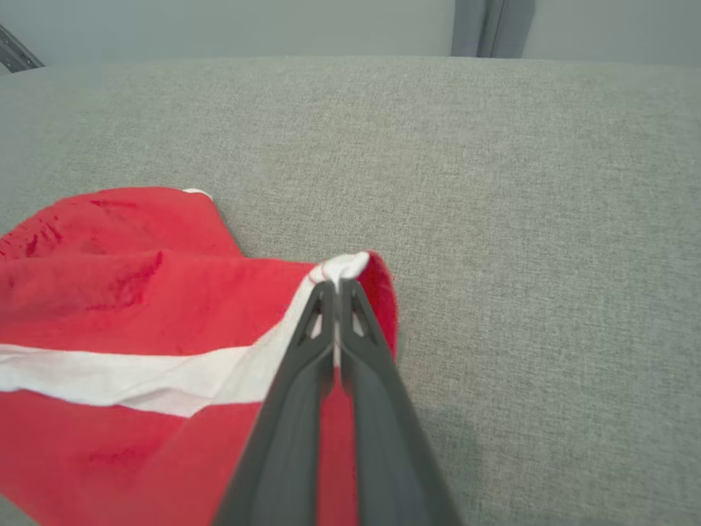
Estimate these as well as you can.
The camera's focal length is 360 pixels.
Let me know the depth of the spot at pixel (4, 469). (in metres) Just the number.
0.143

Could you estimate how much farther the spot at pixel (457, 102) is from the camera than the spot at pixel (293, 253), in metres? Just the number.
0.037

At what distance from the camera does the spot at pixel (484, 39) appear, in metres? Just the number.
0.574

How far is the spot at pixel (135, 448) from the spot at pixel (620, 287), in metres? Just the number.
0.233

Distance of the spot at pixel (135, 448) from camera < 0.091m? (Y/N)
N

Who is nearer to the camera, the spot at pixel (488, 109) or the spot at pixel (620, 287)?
spot at pixel (620, 287)

